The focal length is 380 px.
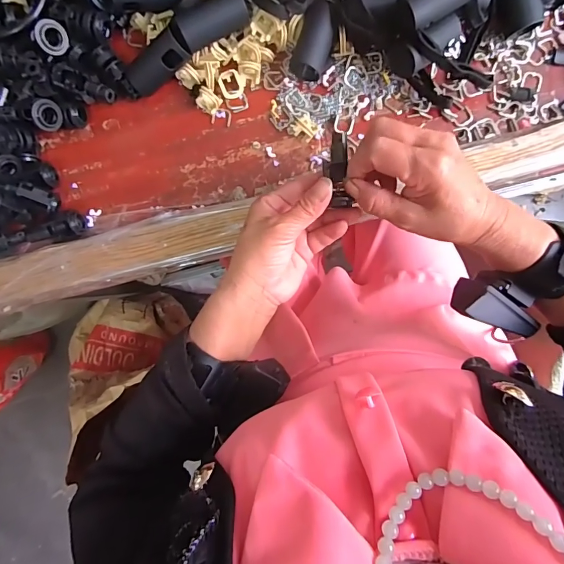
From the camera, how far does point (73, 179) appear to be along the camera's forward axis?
391 mm

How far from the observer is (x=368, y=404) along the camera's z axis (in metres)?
0.21

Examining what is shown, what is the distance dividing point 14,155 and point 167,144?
0.449 ft

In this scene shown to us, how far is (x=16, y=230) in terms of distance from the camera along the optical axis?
38.5cm

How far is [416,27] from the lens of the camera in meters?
0.32

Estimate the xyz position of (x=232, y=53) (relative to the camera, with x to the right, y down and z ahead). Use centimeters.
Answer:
(-4.7, -21.9, 36.8)

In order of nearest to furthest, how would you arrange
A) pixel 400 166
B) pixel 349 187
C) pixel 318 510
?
pixel 318 510 → pixel 400 166 → pixel 349 187

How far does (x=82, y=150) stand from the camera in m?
0.39

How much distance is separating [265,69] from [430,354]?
12.44 inches

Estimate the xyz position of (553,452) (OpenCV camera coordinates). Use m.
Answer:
(0.130, 0.082, 0.185)

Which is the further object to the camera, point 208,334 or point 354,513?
point 208,334

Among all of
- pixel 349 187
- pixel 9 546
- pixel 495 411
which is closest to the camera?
pixel 495 411

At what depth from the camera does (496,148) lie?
0.36 m

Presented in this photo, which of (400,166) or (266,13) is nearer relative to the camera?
(400,166)

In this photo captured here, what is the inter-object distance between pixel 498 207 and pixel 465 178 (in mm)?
37

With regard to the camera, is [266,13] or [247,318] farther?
[266,13]

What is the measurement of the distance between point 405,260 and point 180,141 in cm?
29.7

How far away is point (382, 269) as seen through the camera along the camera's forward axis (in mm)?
501

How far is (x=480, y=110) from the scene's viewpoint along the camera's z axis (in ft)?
1.23

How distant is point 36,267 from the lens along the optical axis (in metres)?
0.38

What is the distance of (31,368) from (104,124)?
2.753 feet

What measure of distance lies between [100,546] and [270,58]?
42.3 cm

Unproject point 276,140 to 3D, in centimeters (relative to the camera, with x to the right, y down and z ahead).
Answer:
(-0.6, -14.2, 38.5)
